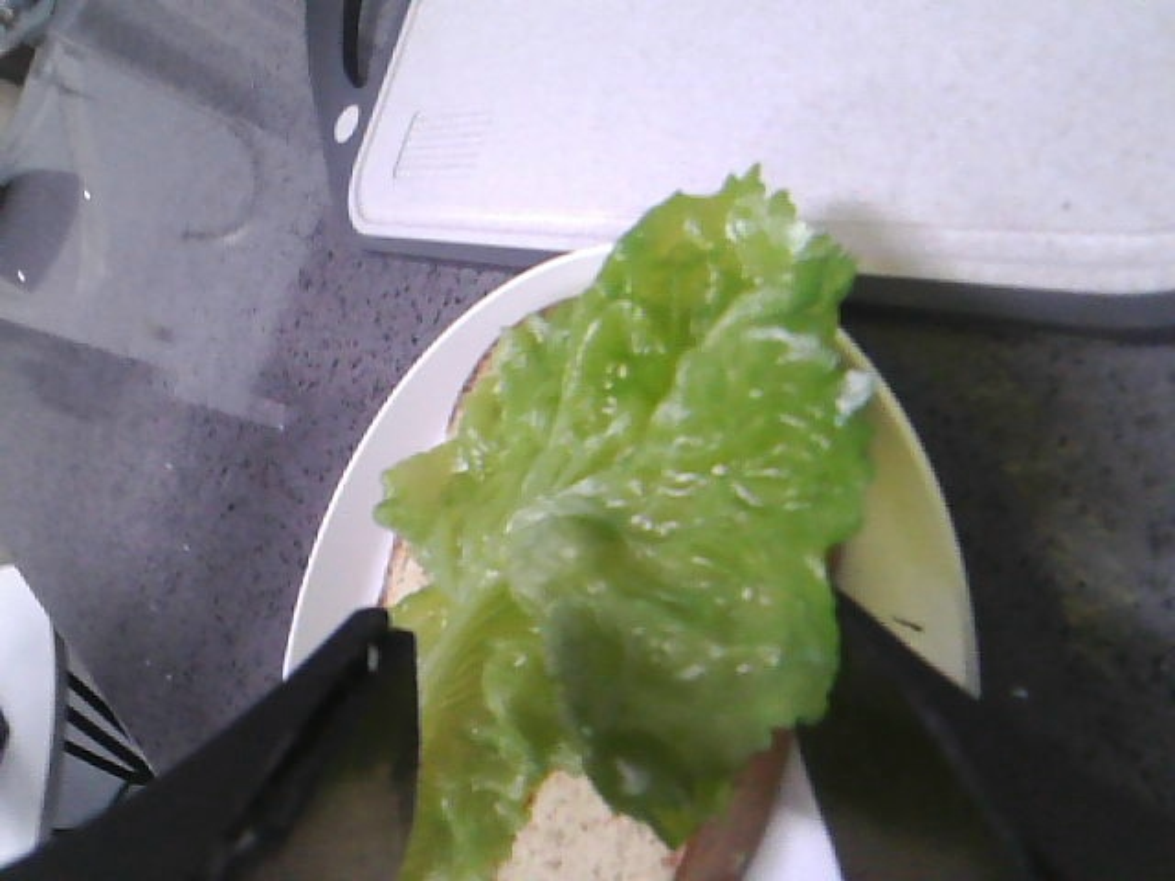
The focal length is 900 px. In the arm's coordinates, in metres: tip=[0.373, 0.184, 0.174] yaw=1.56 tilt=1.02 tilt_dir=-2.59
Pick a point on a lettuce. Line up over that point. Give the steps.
Lettuce: pixel (661, 498)
Where the gripper would land: (604, 667)
Gap right in the picture ~ 0.008 m
Gap up in the picture ~ 0.022 m
Picture right, in the arm's axes = (cos(yaw), sin(yaw)) = (cos(1.56), sin(1.56)) = (0.011, 1.000)
Picture up, in the arm's axes = (-sin(yaw), cos(yaw)) = (-1.000, 0.011)
Move = gap right * picture right + gap up * picture up = 0.008 * (0.011, 1.000) + 0.022 * (-1.000, 0.011) = (-0.022, 0.008) m
New position = tip + move = (0.373, 0.184) + (-0.022, 0.008) = (0.351, 0.192) m
Length of the move = sqrt((-0.022)**2 + 0.008**2) = 0.023 m
Lined up before the move (within 0.02 m)? 0.023 >= 0.02, so no
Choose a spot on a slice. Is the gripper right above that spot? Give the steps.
Slice: pixel (571, 836)
Where the gripper would land: (604, 667)
Gap right in the picture ~ -0.046 m
Gap up in the picture ~ -0.018 m
Picture right, in the arm's axes = (cos(yaw), sin(yaw)) = (cos(1.56), sin(1.56)) = (0.011, 1.000)
Picture up, in the arm's axes = (-sin(yaw), cos(yaw)) = (-1.000, 0.011)
Move = gap right * picture right + gap up * picture up = -0.046 * (0.011, 1.000) + (-0.018) * (-1.000, 0.011) = (0.017, -0.046) m
New position = tip + move = (0.373, 0.184) + (0.017, -0.046) = (0.390, 0.138) m
Length of the move = sqrt(0.017**2 + (-0.046)**2) = 0.049 m
Lined up (within 0.02 m)? 0.049 >= 0.02, so no
